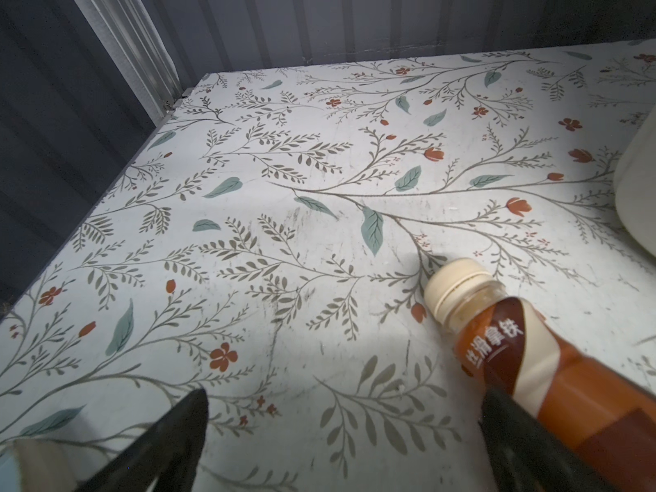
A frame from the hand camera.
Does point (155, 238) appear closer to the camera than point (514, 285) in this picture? No.
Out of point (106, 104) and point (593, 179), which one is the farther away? point (106, 104)
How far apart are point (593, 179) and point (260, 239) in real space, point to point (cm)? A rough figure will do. 23
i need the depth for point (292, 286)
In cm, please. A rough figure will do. 17
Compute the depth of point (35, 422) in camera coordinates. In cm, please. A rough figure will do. 15
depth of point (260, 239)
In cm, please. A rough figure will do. 20
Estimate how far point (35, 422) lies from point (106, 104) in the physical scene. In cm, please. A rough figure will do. 33
